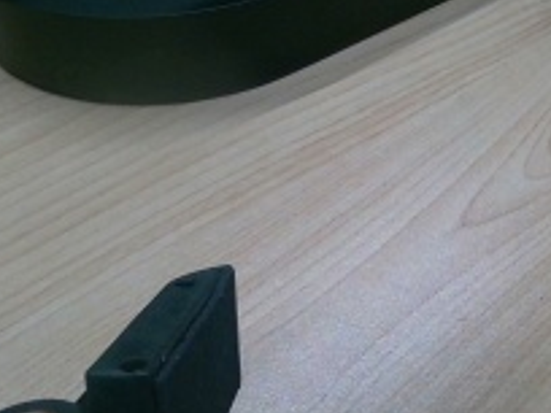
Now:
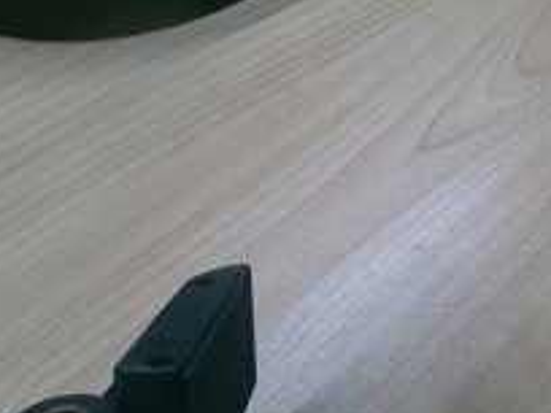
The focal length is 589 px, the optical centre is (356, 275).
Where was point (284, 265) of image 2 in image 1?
[336, 332]
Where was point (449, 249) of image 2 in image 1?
[492, 323]
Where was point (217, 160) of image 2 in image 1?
[270, 226]
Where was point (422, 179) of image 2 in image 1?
[465, 254]
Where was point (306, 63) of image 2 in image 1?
[352, 137]
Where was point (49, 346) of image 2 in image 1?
hidden
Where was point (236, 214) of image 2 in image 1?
[288, 280]
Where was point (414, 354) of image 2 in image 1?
out of view
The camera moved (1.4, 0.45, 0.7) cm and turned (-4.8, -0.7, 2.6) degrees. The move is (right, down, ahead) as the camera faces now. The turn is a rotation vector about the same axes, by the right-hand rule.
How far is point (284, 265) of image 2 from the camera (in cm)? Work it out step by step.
Same point in image 1: (336, 332)
Lens distortion: small
With the camera's turn undone = (336, 332) rotated by (4.8, 0.7, -2.6) degrees = (345, 283)
Shift in x = 345 − 284 = 61 px
Pixels from centre = 345 − 356 = -11 px
Depth = (focal length × move right − pixels from centre × move ahead) ÷ shift = (589 × 1.4 − (-11) × 0.7) ÷ 61 = (824.6 − (-7.7)) ÷ 61 = 832.3 ÷ 61 = 13.6 cm
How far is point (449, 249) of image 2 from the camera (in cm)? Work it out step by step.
Same point in image 1: (492, 323)
Lens distortion: small
With the camera's turn undone = (492, 323) rotated by (4.8, 0.7, -2.6) degrees = (500, 267)
Shift in x = 500 − 449 = 51 px
Pixels from centre = 500 − 356 = 144 px
Depth = (focal length × move right − pixels from centre × move ahead) ÷ shift = (589 × 1.4 − 144 × 0.7) ÷ 51 = (824.6 − 100.8) ÷ 51 = 723.8 ÷ 51 = 14.2 cm
